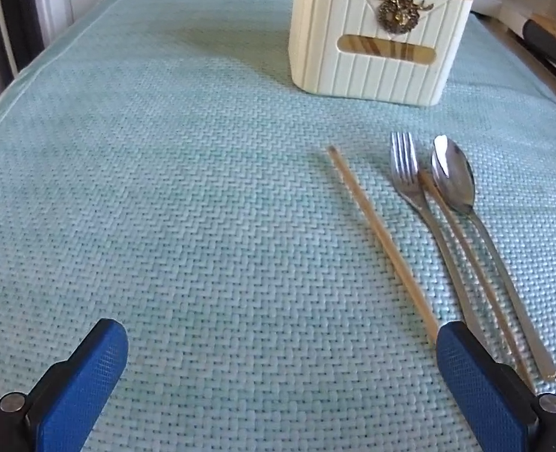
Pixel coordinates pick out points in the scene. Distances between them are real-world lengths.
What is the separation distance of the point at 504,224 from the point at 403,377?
0.520ft

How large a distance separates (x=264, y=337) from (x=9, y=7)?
34.92 inches

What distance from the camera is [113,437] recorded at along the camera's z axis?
0.143 metres

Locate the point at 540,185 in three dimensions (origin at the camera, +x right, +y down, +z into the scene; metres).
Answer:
(0.253, -0.038, 0.293)

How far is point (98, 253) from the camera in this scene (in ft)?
0.691

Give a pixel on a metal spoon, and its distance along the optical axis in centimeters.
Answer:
[453, 179], 25.9 centimeters

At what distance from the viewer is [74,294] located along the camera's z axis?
19.0cm

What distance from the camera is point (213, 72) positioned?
1.182 feet

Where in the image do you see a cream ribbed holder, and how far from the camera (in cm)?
(378,47), 30.3 cm

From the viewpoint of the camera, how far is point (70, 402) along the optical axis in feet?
0.237

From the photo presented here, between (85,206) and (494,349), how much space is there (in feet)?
0.918

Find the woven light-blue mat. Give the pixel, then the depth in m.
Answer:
(161, 192), 0.247 m

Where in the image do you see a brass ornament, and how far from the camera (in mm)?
(396, 10), 269 mm

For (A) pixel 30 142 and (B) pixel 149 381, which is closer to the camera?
(B) pixel 149 381

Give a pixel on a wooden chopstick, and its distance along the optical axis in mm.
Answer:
(384, 239), 227 mm

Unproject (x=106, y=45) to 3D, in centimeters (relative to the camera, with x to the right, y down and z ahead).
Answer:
(-22.2, -23.2, 40.3)

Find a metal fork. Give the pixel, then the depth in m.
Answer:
(409,179), 0.270 m

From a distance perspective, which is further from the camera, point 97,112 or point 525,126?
point 525,126

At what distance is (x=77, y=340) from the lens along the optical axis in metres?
0.172

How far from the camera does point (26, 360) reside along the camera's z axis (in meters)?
0.159

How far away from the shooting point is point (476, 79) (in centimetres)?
42.2

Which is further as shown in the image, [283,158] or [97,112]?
[97,112]

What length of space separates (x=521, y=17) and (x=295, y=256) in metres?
0.791
